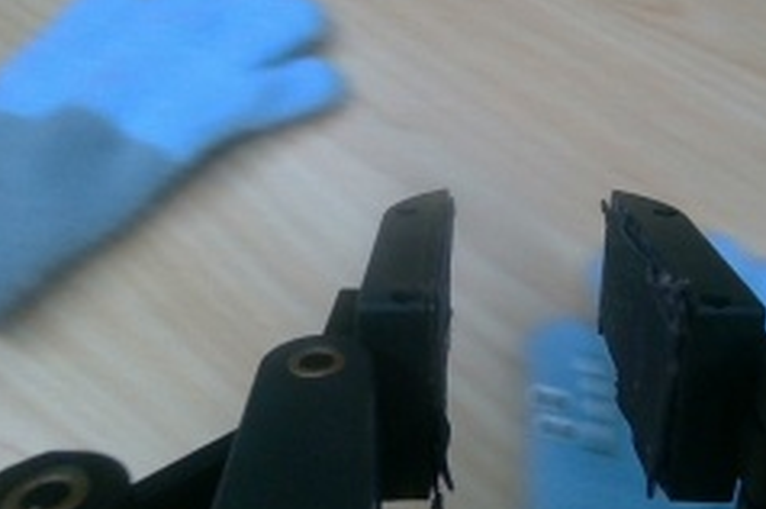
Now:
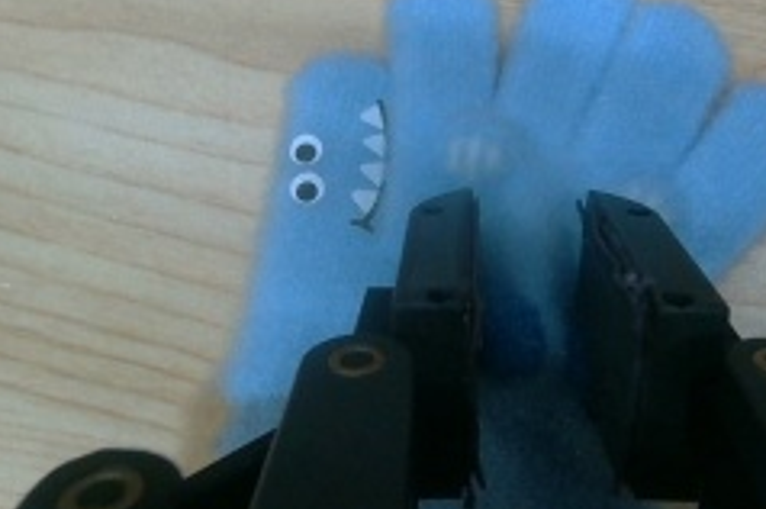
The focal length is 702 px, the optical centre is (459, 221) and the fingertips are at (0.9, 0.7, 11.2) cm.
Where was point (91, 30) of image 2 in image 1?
[386, 174]
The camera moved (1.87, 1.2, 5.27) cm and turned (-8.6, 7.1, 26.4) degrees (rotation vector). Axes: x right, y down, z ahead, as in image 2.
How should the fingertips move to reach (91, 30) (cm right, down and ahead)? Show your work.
Match in image 1: (386, 174)
Lens distortion: small
Without the rotation = (386, 174) rotated by (8.6, -7.1, -26.4) degrees = (259, 127)
Shift in x = 259 - 91 = 168 px
Pixels from centre = 259 - 459 = -200 px
Depth = (focal length × move right - pixels from centre × move ahead) / shift = (702 × 1.87 - (-200) × 5.27) / 168 = (1312.74 - (-1054)) / 168 = 2366.74 / 168 = 14.1 cm
Right of the camera = (x - centre x) × depth / focal length = (91 - 459) × 14.1 / 702 = -7.4 cm
Down from the camera = (y - centre y) × depth / focal length = (30 - 221) × 14.1 / 702 = -3.8 cm
Offset = (right, down, depth) - fingertips = (-7.4, -3.8, 14.1) - (0.9, 0.7, 11.2) = (-8.3, -4.5, 2.9) cm
Would closing now pinch that exact spot? no
